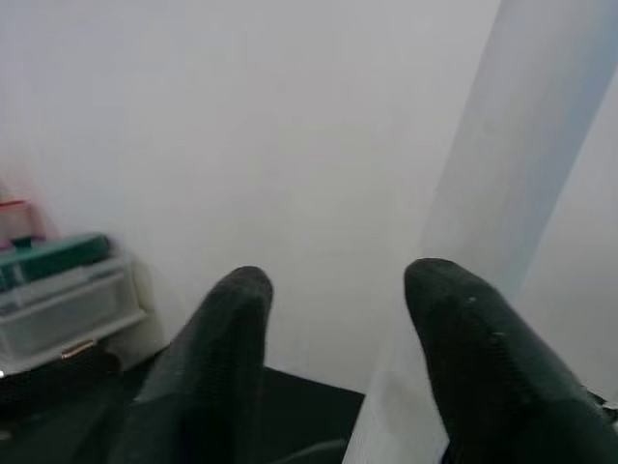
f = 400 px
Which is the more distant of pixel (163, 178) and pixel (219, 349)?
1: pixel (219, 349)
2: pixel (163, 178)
2
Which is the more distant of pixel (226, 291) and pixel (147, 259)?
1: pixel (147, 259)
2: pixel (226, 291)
1
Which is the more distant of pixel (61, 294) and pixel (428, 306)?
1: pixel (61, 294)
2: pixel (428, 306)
1
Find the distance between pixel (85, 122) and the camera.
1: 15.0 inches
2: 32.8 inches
2
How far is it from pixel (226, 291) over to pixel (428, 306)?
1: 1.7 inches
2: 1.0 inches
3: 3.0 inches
1
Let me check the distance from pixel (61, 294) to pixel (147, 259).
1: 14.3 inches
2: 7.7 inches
2
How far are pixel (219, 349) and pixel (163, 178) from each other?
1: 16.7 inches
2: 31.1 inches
2
